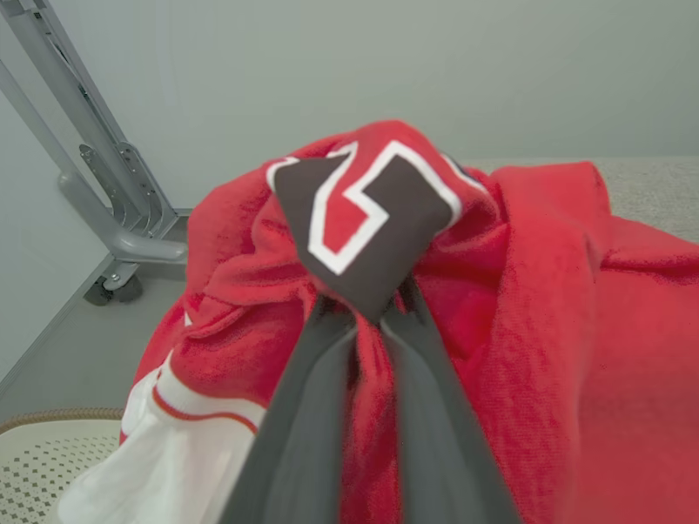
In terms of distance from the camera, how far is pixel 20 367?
66.6cm

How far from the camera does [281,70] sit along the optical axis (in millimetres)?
611

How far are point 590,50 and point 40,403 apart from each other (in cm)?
98.8

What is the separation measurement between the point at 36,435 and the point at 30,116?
17.85 inches

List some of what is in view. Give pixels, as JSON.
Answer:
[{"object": "garment", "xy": [627, 358]}]

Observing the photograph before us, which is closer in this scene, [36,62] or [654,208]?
[654,208]

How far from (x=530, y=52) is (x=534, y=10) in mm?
51

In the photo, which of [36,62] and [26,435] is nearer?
[26,435]

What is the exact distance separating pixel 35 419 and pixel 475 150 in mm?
680

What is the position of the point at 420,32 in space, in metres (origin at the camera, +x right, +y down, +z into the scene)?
(0.093, -0.297, 0.530)

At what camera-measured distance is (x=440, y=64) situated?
0.56 metres

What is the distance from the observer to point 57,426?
0.52 m

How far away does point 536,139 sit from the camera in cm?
60.1

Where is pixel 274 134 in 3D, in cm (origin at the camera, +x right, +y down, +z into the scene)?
(-12.4, -21.3, 69.8)

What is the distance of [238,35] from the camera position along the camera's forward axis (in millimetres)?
588

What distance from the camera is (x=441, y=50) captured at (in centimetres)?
54.2

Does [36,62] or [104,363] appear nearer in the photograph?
[36,62]

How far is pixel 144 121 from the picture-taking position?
2.440ft
